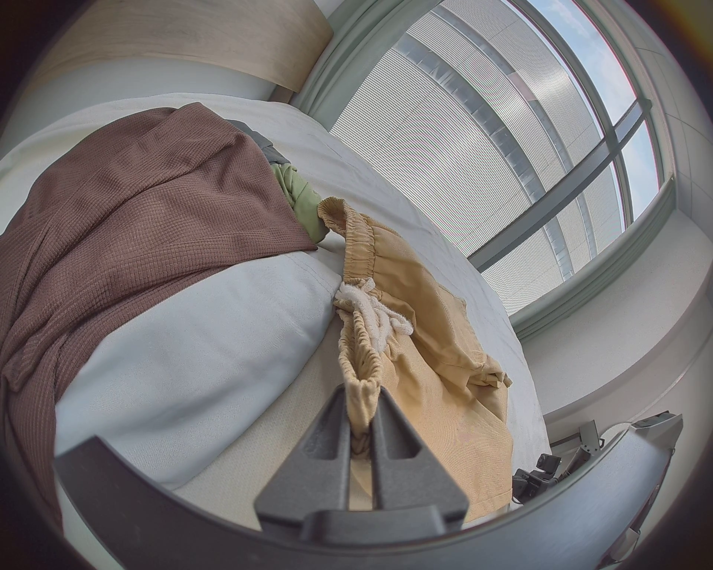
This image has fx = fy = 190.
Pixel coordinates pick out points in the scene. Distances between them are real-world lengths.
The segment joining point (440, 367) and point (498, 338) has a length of 63.2cm.
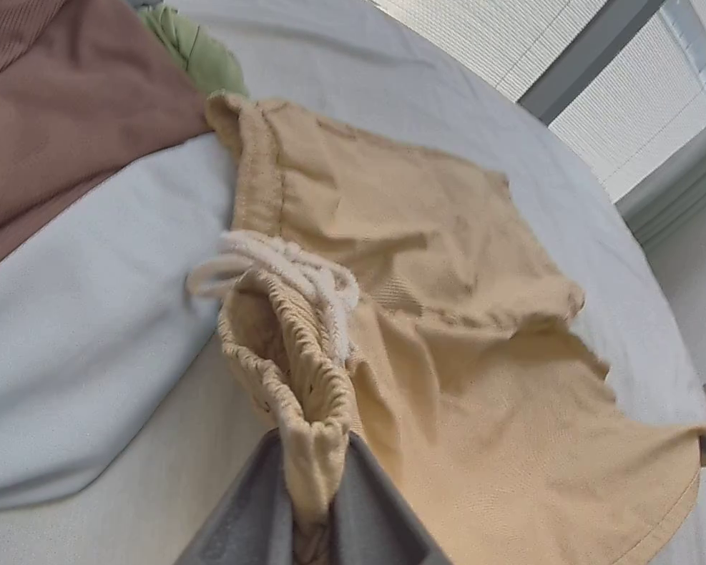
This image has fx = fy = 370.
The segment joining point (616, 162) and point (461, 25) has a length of 98.2cm.
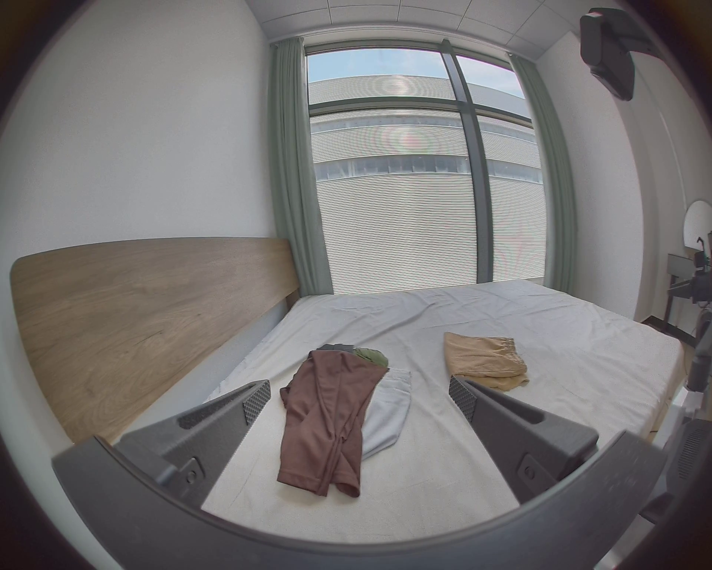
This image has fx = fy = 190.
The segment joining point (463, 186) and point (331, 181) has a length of 114.0cm.
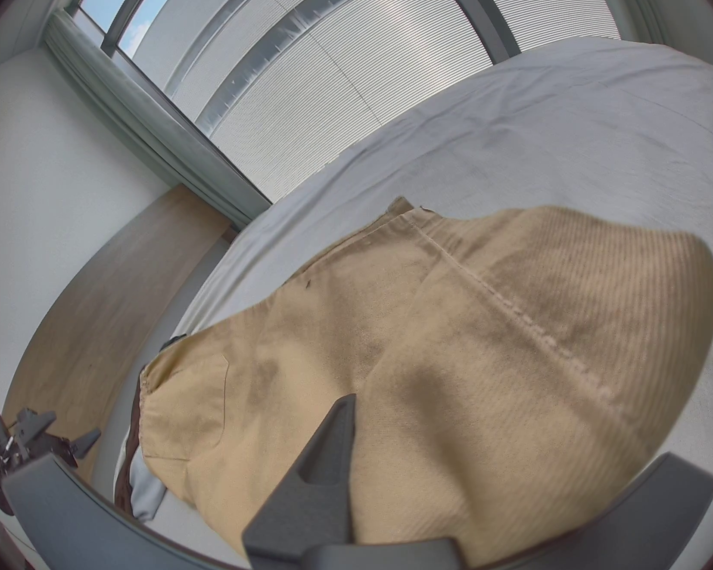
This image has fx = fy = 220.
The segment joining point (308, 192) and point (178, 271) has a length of 71.9cm.
